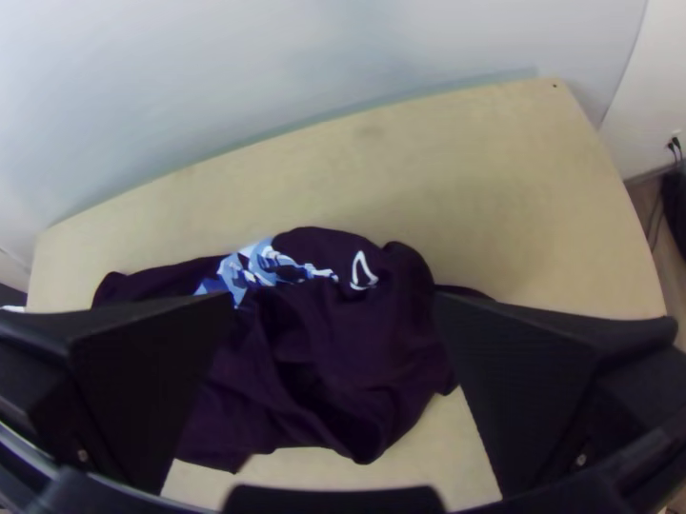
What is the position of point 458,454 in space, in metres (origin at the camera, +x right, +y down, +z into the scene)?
(0.115, 0.202, 0.270)

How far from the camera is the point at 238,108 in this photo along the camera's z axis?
0.441m

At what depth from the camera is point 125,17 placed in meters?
0.247

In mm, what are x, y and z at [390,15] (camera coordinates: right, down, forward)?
(63, -305, 331)

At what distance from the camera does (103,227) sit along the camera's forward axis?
0.506 metres

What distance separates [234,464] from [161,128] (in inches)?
19.51

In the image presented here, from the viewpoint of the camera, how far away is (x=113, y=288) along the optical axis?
40.8 cm

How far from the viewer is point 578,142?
1.066 ft

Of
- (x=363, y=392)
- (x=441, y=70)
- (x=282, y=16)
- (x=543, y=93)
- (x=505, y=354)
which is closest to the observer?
(x=505, y=354)

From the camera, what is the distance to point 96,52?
27.4 centimetres

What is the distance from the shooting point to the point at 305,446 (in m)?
0.305

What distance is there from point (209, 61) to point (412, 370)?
43.8 cm

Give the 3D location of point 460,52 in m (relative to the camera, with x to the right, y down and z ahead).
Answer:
(0.180, -0.300, 0.397)

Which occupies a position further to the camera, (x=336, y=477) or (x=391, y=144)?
(x=391, y=144)

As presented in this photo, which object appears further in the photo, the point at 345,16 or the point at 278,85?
the point at 278,85

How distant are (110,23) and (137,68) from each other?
8.4cm

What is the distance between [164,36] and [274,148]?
22.8cm

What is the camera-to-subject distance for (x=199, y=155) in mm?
516

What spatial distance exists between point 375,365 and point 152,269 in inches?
13.36

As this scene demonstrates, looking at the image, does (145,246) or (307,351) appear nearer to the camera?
(307,351)

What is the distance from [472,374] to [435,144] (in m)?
0.349

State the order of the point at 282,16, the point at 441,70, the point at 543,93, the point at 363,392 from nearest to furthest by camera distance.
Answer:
the point at 363,392 → the point at 282,16 → the point at 543,93 → the point at 441,70

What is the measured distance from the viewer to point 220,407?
30.8 centimetres
